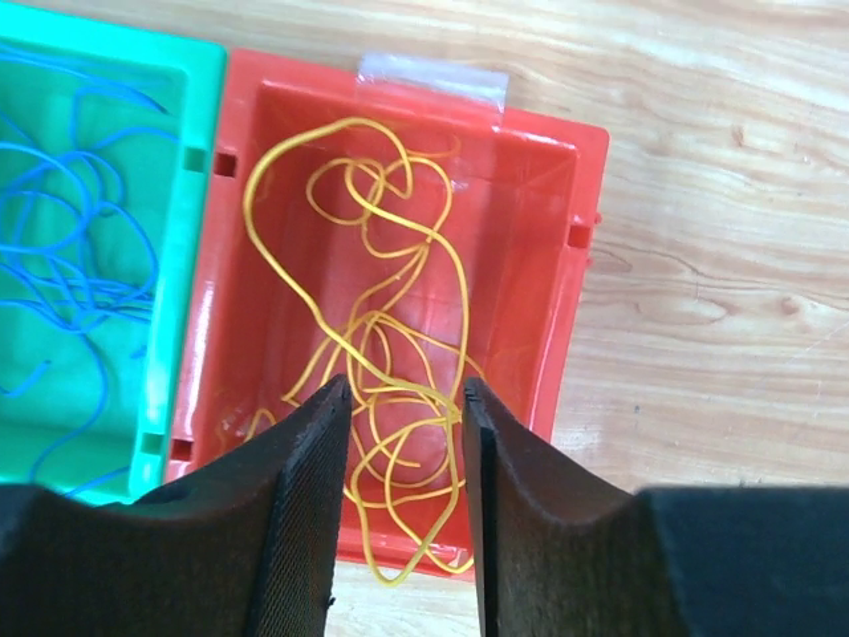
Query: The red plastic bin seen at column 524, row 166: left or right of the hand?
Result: right
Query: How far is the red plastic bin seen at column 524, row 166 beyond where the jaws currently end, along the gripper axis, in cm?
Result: 9.7 centimeters
